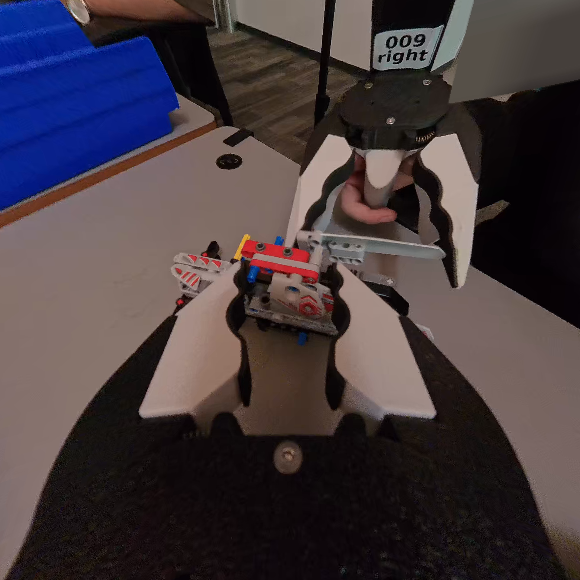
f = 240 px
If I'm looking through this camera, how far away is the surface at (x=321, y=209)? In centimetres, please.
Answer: Roughly 17.4 cm.
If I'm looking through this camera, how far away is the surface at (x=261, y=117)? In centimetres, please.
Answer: Roughly 182.3 cm.
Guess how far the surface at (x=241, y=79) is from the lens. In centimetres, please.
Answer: Roughly 213.3 cm.
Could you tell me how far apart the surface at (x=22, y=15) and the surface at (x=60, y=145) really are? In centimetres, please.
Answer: Roughly 22.1 cm.
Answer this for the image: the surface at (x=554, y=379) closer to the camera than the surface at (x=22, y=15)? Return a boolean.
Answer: True
